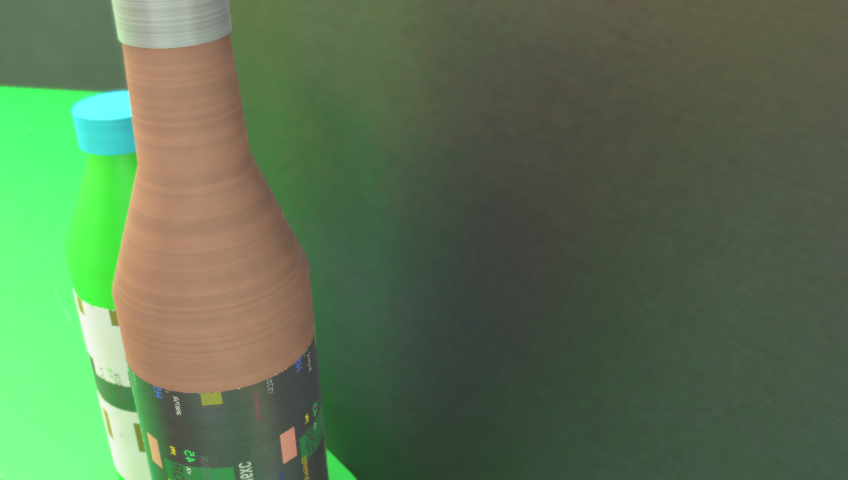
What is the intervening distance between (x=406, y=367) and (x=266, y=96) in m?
0.119

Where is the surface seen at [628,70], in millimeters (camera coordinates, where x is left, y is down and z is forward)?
(-45, -37, 200)

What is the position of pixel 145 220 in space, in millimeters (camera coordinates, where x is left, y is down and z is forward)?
(78, -5, 255)

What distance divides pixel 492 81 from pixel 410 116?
43 mm

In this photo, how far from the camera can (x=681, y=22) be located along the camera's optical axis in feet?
0.607

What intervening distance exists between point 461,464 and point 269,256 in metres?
0.107

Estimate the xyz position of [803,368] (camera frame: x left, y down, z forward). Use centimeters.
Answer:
(-7.8, 2.6, 18.6)

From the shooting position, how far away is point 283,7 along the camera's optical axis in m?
0.321

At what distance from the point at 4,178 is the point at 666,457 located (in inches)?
23.96

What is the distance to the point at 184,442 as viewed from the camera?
0.909 feet

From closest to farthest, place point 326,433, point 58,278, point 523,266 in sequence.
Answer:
point 523,266 → point 326,433 → point 58,278

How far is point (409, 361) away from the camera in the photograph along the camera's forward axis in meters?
0.324

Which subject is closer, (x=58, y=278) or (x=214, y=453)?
(x=214, y=453)

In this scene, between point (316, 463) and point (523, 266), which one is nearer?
point (523, 266)

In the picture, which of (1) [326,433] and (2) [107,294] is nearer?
(2) [107,294]

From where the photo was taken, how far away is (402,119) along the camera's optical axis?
280 millimetres

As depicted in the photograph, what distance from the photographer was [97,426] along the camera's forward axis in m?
0.432

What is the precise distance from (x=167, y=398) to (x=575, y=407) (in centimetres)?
12.0

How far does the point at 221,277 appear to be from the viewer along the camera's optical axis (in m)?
0.255

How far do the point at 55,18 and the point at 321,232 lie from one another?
0.609 m

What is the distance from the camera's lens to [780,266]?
0.183 metres

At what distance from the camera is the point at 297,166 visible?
350mm

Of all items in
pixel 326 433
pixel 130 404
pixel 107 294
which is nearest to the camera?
pixel 107 294
